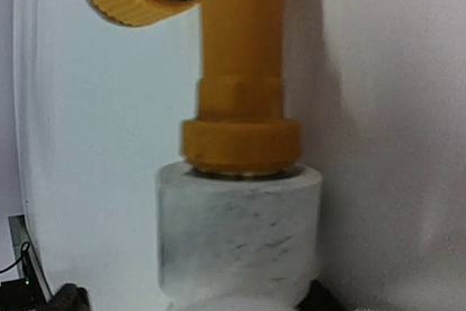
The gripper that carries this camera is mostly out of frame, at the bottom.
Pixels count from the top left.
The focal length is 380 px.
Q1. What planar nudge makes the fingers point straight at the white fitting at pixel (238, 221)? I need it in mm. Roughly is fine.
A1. 7 mm to the right and 38 mm up

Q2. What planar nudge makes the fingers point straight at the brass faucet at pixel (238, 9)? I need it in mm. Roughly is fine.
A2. 8 mm to the right and 72 mm up

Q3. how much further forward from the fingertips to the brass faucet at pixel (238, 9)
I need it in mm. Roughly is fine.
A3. 18 mm

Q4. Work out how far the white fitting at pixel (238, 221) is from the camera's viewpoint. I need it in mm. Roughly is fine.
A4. 70 mm

